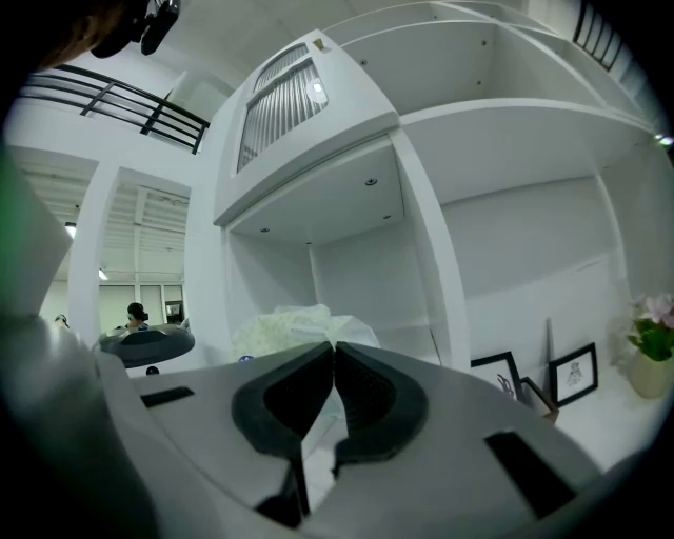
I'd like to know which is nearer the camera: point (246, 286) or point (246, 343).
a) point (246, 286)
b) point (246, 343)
b)
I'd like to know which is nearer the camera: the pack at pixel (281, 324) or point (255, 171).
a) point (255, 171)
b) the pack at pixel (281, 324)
b)
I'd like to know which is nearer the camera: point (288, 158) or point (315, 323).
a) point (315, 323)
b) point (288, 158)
a)
